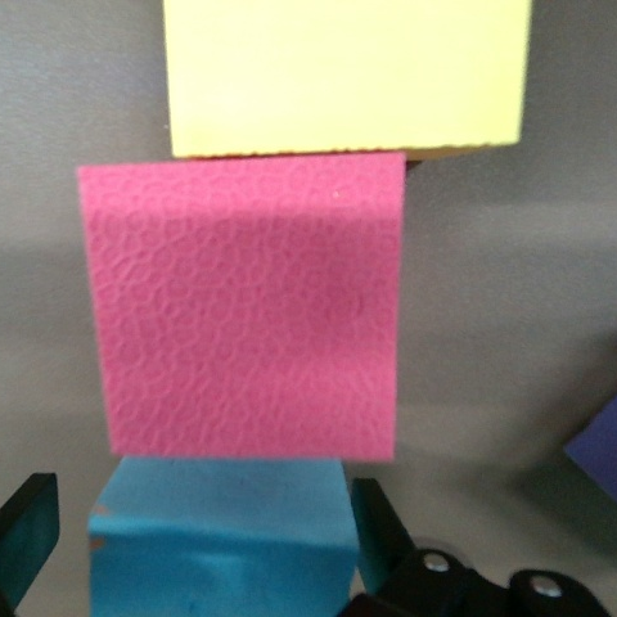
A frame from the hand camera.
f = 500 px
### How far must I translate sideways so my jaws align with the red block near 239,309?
The TCP must translate sideways to align with the red block near 239,309, by 1.1 centimetres right.

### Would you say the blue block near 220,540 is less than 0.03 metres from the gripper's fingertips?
nope

